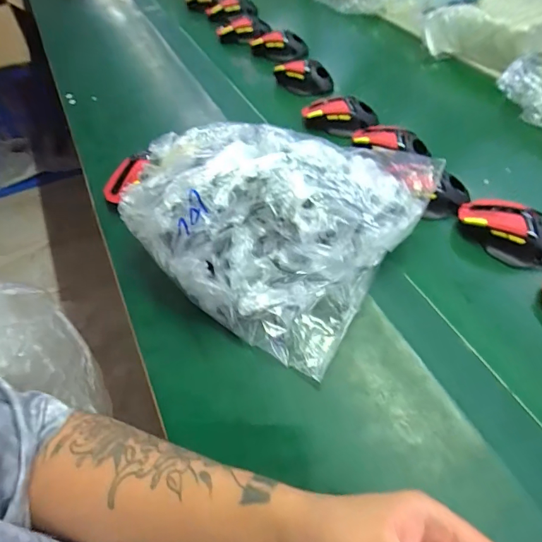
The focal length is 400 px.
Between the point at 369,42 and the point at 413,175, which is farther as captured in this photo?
the point at 369,42

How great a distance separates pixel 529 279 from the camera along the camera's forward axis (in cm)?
44.9

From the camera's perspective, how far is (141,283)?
474mm

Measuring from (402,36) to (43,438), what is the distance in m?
0.99

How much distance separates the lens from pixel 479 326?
1.393 feet

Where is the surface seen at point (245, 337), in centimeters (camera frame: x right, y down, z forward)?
(-2.7, 7.0, 42.2)

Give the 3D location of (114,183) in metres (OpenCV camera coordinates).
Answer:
(-0.223, -0.124, 0.570)

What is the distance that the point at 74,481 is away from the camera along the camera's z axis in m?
0.31

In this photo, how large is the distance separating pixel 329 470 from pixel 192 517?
0.397ft

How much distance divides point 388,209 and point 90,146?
495 mm

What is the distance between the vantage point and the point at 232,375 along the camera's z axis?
0.41 m

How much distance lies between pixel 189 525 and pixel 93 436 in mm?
105

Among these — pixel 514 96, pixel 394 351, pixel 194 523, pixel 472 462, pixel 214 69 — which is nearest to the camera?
pixel 194 523

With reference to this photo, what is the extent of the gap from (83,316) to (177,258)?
0.98m

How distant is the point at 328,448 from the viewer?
355 millimetres

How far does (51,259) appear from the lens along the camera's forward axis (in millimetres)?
1491

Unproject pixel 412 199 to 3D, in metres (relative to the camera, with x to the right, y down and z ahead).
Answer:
(0.160, -0.080, 0.452)

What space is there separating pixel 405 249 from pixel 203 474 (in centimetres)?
32.4

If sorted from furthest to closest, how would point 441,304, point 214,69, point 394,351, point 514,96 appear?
point 214,69 > point 514,96 > point 441,304 > point 394,351

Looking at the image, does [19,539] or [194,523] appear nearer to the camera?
[19,539]

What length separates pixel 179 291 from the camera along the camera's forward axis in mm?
449

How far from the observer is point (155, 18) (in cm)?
98.4

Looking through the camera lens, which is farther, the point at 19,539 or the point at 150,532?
the point at 150,532
